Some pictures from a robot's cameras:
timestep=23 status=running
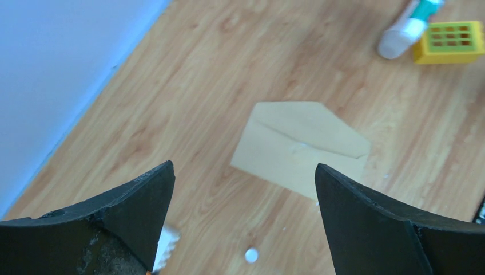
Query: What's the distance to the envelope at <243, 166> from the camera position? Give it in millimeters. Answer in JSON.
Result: {"result_mm": 450}
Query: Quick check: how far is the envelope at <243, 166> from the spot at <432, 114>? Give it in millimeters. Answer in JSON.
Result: {"result_mm": 346}
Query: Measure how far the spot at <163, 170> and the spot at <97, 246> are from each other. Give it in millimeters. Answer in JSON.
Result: {"result_mm": 58}
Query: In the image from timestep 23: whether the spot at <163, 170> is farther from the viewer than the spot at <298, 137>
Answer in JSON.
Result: {"result": false}
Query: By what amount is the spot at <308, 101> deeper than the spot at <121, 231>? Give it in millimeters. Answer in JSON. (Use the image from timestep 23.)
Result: {"result_mm": 377}
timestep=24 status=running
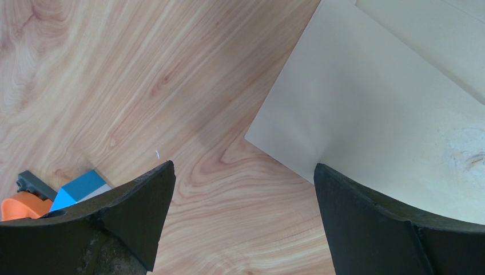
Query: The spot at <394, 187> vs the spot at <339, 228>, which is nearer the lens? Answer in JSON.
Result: {"result": "spot at <339, 228>"}
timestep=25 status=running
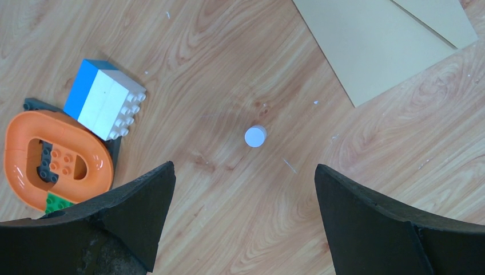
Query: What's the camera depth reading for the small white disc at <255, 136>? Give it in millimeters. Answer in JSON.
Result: {"result_mm": 243}
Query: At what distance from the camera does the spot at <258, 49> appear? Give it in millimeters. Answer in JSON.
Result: {"result_mm": 243}
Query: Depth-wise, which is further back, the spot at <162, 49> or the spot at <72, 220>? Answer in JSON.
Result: {"result": "spot at <162, 49>"}
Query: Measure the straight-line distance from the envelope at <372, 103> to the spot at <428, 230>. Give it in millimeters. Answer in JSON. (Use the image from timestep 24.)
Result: {"result_mm": 81}
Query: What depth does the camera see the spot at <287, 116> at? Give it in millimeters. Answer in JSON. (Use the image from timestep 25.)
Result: {"result_mm": 253}
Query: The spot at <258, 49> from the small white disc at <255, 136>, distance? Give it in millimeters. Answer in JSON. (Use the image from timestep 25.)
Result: {"result_mm": 86}
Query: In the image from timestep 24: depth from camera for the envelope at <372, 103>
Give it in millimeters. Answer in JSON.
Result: {"result_mm": 126}
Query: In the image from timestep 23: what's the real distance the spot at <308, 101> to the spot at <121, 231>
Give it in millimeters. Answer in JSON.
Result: {"result_mm": 422}
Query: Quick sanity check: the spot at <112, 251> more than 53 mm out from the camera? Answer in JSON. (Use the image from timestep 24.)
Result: {"result": true}
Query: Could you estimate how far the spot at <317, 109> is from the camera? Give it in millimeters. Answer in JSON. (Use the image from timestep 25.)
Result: {"result_mm": 246}
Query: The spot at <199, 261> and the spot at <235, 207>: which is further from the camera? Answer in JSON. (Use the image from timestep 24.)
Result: {"result": "spot at <199, 261>"}
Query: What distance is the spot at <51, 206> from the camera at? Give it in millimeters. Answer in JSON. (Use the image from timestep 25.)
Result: {"result_mm": 298}
